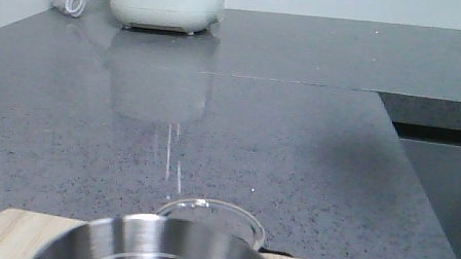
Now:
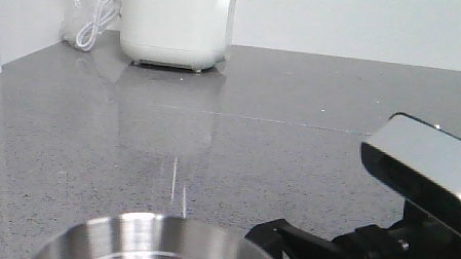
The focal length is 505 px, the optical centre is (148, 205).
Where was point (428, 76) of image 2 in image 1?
[427, 35]
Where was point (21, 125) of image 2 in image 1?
[7, 88]
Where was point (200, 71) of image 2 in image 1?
[193, 33]
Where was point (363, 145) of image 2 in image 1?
moved
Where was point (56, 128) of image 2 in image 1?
[44, 90]
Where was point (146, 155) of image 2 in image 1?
[135, 114]
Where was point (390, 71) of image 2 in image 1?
[388, 31]
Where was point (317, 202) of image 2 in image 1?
[309, 155]
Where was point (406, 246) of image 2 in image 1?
moved
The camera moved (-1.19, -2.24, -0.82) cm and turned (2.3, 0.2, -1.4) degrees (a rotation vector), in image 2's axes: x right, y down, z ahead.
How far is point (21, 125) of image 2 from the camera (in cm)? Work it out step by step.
In image 1: (7, 88)
Lens distortion: small
Without the rotation = (7, 88) rotated by (-2.3, -0.2, 1.4) degrees = (9, 106)
Shift in y = 106 − 125 = -19 px
Pixels from centre = 106 − 205 = -99 px
Depth = (focal length × move down − pixels from centre × move ahead) ÷ shift = (505 × (-2.24) − (-99) × (-0.82)) ÷ (-19) = (-1131.2 − 81.18) ÷ (-19) = -1212.38 ÷ (-19) = 63.8 cm
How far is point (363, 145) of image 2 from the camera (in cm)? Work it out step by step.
In image 1: it moved, so can't triangulate
Depth by eye ≈ 22.5 cm
